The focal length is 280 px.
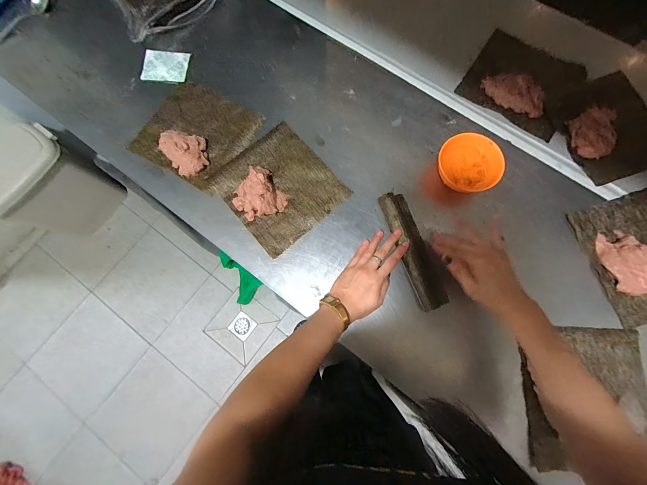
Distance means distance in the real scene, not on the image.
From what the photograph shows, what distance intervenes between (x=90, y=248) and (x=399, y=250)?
1.467 metres

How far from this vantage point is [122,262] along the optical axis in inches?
51.46

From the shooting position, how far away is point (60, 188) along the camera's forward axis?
45.59 inches

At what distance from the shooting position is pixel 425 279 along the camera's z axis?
463 mm

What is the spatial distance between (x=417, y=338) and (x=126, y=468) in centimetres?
153.4

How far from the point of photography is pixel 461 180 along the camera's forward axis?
0.491 meters

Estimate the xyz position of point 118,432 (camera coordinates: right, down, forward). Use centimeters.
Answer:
(-88.6, 82.2, 119.4)

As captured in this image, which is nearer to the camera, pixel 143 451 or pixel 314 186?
pixel 314 186

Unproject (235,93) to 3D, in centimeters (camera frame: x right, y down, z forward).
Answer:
(-17.6, -29.6, 55.1)

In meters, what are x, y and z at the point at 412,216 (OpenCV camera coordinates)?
(0.159, -0.045, 0.493)

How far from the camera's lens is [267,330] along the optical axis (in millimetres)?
1259

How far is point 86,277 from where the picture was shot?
4.165 ft

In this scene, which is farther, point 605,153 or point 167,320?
point 167,320

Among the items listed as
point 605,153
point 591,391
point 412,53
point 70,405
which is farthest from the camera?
point 70,405

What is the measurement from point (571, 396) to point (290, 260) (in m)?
0.404

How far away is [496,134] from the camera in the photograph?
52.0 centimetres

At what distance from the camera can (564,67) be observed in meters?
0.525

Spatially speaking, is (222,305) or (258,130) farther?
(222,305)

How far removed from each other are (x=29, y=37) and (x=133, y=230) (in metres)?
0.906

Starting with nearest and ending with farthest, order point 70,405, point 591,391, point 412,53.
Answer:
1. point 591,391
2. point 412,53
3. point 70,405

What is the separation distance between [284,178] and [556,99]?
21.05 inches

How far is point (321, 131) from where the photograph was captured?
20.93 inches

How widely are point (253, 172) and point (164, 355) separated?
44.74 inches
